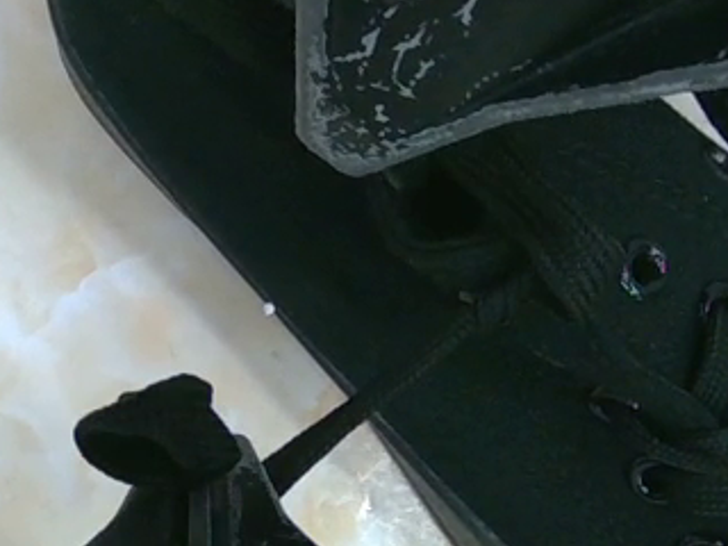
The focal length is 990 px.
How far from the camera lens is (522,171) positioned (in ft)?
0.516

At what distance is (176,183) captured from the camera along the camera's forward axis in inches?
6.86

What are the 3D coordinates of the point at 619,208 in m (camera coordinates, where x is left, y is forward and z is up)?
(-0.039, 0.164, 0.010)

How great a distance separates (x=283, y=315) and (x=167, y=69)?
0.048 m

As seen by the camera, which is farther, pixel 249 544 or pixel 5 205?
pixel 5 205

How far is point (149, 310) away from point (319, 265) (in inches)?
2.02

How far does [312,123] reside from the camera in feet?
0.440

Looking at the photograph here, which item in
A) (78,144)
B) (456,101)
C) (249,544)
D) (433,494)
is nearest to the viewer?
(249,544)

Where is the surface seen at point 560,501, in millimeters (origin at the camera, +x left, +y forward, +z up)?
(-34, 178, -40)

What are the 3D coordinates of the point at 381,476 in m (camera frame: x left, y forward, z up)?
(-0.003, 0.209, -0.043)

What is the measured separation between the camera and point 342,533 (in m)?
0.207

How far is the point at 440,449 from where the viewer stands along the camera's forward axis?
0.178 m

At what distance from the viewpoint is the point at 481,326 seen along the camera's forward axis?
0.544 feet

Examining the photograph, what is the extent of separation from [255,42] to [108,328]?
0.076 meters

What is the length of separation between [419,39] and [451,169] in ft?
0.137

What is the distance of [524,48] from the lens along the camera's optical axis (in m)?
0.118

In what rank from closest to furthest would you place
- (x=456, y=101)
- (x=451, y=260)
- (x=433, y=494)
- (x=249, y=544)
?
1. (x=249, y=544)
2. (x=456, y=101)
3. (x=451, y=260)
4. (x=433, y=494)

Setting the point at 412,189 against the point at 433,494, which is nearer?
the point at 412,189

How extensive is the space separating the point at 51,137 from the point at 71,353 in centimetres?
4.6

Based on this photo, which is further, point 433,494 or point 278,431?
point 278,431

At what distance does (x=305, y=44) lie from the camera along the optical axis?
0.122 m

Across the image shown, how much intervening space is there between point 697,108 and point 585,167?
5.0 cm

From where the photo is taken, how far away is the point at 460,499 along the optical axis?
18.0cm
